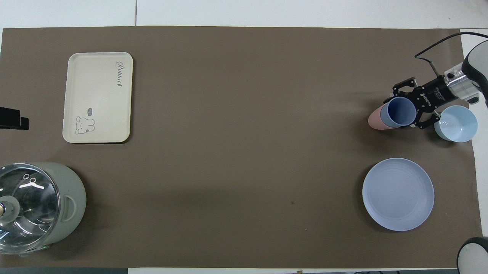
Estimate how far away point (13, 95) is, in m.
0.881
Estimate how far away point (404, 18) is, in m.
0.908
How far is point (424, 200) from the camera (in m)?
0.823
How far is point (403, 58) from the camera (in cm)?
88.5
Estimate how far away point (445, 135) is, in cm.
83.1
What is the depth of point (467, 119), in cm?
84.2
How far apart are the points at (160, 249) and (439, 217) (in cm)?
88.8
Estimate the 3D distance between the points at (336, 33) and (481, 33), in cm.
48.2
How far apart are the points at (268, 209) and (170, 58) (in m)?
0.597
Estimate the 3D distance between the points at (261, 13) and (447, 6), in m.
0.650
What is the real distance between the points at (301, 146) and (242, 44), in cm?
40.1
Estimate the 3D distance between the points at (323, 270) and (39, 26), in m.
1.258
